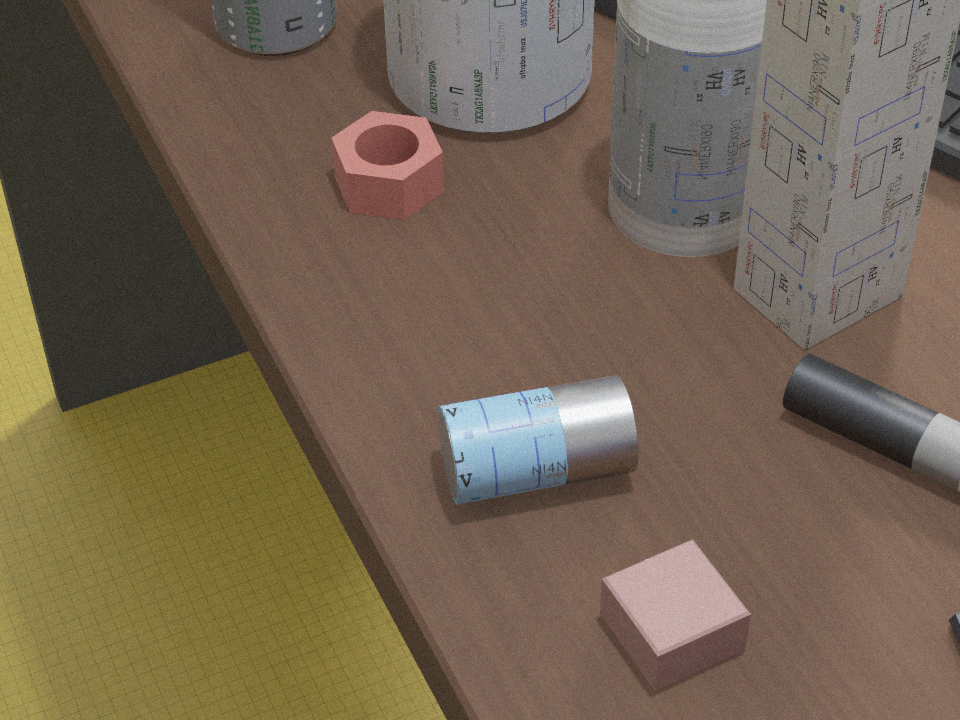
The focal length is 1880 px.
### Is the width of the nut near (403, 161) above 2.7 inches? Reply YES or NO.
NO.

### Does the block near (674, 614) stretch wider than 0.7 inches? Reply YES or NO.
YES.

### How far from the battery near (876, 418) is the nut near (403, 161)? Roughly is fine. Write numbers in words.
Nine inches.

